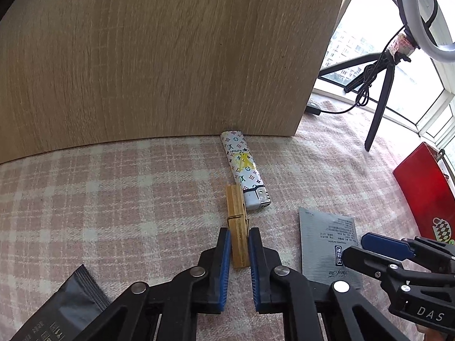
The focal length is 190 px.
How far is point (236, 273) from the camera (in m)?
0.122
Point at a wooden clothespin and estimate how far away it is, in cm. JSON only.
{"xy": [237, 220], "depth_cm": 12.8}
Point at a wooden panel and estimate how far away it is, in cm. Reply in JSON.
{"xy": [149, 57], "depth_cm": 11.1}
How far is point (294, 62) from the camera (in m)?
0.151
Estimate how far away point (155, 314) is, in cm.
6.1
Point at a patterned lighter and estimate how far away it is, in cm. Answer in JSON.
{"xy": [244, 171], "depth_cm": 16.0}
